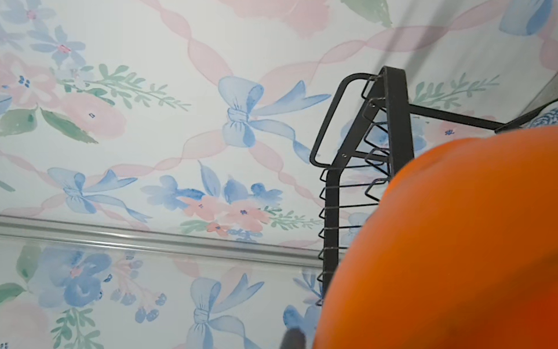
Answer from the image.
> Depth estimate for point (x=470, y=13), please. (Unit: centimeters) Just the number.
39.8
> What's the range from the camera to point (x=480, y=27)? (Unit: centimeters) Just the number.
41.0
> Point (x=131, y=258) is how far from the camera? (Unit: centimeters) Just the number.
87.7
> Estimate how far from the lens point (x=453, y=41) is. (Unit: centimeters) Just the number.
42.9
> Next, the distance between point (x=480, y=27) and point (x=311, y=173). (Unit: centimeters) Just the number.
35.0
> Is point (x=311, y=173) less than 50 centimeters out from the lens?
no
